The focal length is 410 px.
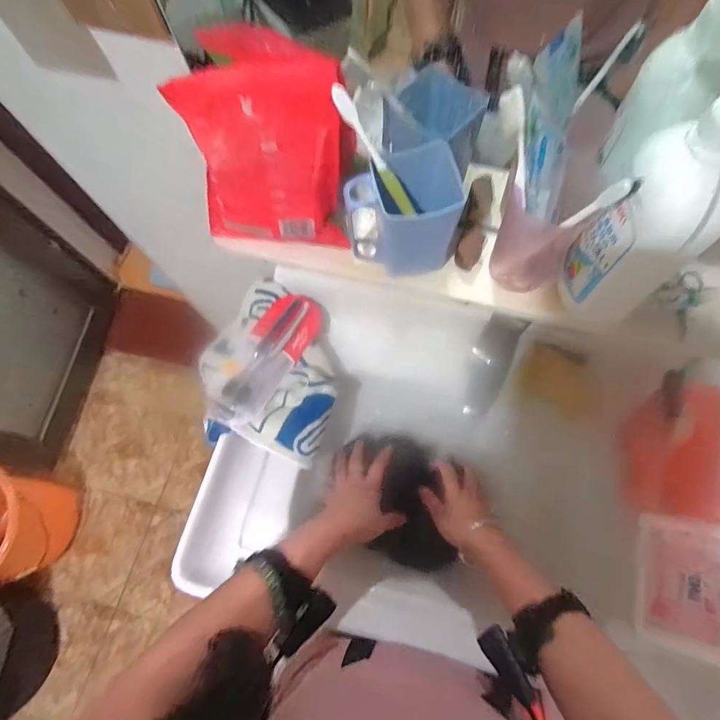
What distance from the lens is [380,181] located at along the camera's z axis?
0.378 metres

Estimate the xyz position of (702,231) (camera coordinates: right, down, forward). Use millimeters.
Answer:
(233, -87, 262)

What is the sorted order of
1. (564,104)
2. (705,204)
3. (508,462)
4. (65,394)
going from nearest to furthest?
(705,204)
(564,104)
(508,462)
(65,394)

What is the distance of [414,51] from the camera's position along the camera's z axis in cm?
74.0

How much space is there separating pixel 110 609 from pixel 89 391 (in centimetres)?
72.2

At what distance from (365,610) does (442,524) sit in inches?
5.71

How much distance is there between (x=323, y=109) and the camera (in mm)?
369

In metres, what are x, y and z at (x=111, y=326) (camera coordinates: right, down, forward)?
(-0.919, -0.121, 1.606)

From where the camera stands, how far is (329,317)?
0.681 m

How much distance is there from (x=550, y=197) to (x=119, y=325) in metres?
1.658

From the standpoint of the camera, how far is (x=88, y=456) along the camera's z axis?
1.456 metres

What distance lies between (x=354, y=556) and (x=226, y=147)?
54.2 centimetres

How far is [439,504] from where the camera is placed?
546mm

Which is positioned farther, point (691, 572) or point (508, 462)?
point (508, 462)

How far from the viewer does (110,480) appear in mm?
1444

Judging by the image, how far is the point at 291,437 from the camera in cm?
58.9

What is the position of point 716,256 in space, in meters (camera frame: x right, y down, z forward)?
(0.424, -0.123, 0.458)

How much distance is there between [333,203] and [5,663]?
144.0cm

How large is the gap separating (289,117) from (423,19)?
52.5 centimetres

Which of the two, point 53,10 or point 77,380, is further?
point 77,380

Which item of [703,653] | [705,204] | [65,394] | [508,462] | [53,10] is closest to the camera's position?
[705,204]

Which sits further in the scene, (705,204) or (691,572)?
(691,572)

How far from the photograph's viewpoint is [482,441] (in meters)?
0.706
